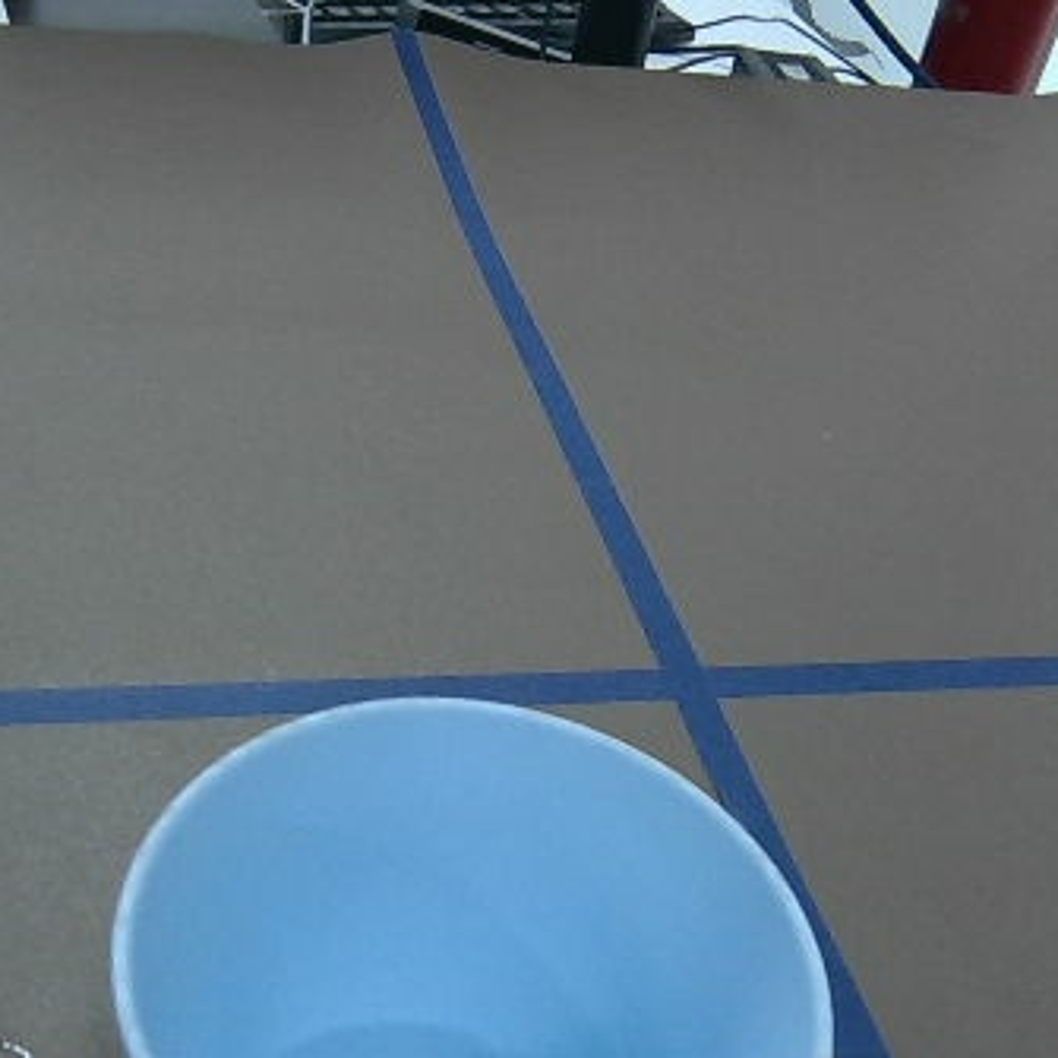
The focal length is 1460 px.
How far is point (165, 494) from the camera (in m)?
0.353
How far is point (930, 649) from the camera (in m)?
0.347
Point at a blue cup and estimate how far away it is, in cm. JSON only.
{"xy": [478, 1009], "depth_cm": 21.2}
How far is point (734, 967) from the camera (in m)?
0.174
